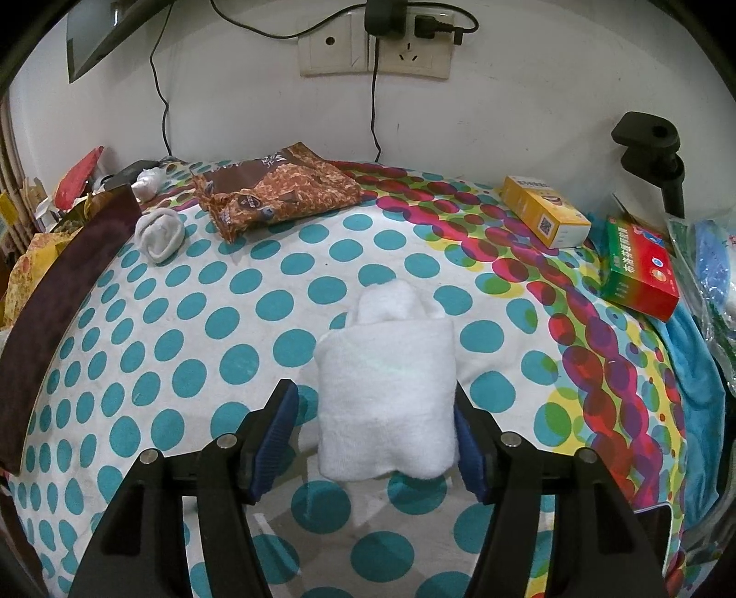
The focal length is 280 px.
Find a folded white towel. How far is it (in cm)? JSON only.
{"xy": [386, 391], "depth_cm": 8.5}
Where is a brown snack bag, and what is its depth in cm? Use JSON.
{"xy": [280, 189], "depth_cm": 20.8}
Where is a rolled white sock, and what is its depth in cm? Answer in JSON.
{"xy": [160, 232], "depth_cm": 18.3}
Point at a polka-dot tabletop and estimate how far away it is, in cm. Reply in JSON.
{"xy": [257, 304], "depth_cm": 16.7}
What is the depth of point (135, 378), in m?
0.13
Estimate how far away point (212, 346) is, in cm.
14.7
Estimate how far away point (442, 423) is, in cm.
8.4
